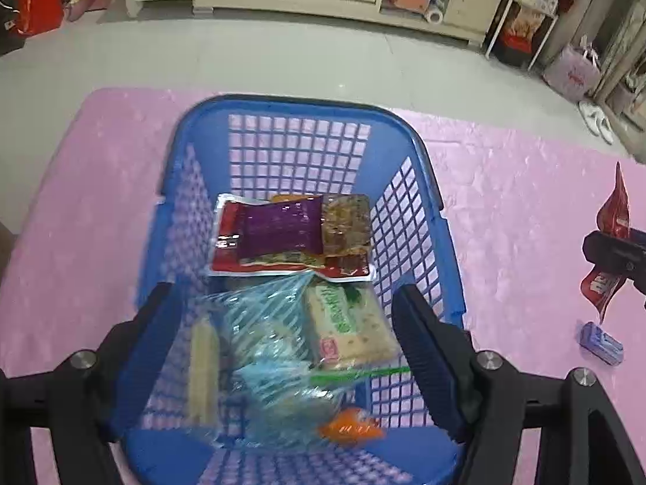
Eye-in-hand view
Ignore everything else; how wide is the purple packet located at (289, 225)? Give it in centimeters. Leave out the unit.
4.5
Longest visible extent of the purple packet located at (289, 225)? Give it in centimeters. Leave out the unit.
7.2
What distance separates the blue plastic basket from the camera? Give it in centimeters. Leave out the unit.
28.6
